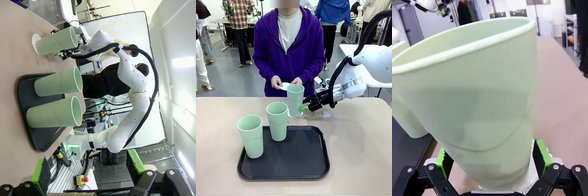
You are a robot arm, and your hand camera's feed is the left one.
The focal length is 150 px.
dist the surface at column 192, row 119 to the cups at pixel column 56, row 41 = 325 centimetres
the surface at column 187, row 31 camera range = 241 centimetres
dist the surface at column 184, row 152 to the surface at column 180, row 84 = 169 centimetres
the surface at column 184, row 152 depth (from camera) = 311 centimetres
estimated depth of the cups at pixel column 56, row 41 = 52 centimetres
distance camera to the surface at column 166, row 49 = 340 centimetres
